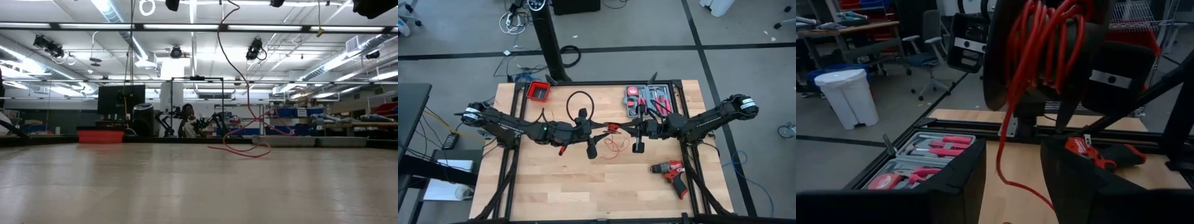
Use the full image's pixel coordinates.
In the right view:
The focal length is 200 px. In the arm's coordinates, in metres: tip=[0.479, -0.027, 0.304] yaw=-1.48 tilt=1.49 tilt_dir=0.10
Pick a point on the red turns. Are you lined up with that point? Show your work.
Red turns: pixel (1033, 46)
Going straight down, the gripper lands at: (1015, 148)
Offset right in the image ≈ 0.006 m
Offset up in the image ≈ -0.012 m (as if seen from straight overhead; perspective puts the point's pixel above the landing spot)
Image right, in the arm's axes = (cos(yaw), sin(yaw)) = (cos(-1.48), sin(-1.48)) = (0.091, -0.996)
Image up, in the arm's axes = (-sin(yaw), cos(yaw)) = (0.996, 0.091)
Move = offset right × image right + offset up × image up = 0.006 × (0.091, -0.996) + (-0.012) × (0.996, 0.091) = (-0.011, -0.007) m
Goal = tip + move = (0.479, -0.027) + (-0.011, -0.007) = (0.468, -0.034) m
Length of the move = √((-0.011)² + (-0.007)²) = 0.013 m
Lined up (within 0.02 m)? 0.013 < 0.02, so yes
